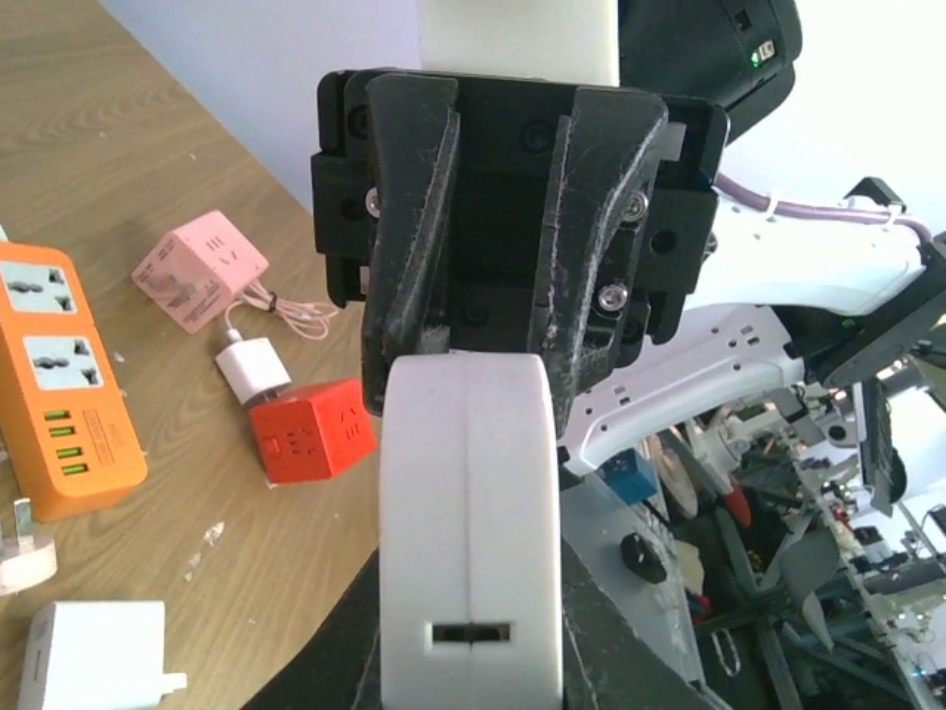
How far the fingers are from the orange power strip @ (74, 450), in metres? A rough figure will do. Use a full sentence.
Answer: The orange power strip @ (74, 450) sits 0.29 metres from the gripper's fingertips.
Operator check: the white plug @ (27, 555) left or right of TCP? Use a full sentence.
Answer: In the photo, the white plug @ (27, 555) is found to the left of the gripper.
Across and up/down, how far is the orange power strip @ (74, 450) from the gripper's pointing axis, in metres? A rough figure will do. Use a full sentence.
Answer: It's 0.21 metres to the left and 0.10 metres down in the gripper's frame.
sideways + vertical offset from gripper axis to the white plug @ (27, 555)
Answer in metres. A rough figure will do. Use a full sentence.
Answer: It's 0.20 metres to the left and 0.12 metres down in the gripper's frame.
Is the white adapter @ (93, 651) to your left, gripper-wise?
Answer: yes
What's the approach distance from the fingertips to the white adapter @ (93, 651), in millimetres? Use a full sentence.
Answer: Looking down the gripper's axis, the fingertips are behind the white adapter @ (93, 651) by 109 millimetres.
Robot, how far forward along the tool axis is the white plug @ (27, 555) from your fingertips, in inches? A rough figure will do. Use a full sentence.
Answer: Along where the gripper points, the separation between its tips and the white plug @ (27, 555) is 5 inches.
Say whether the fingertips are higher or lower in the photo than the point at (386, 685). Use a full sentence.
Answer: In the photo, the fingertips appear higher than the point at (386, 685).
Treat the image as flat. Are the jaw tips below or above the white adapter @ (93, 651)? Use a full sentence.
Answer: The jaw tips appear above the white adapter @ (93, 651) in the image.
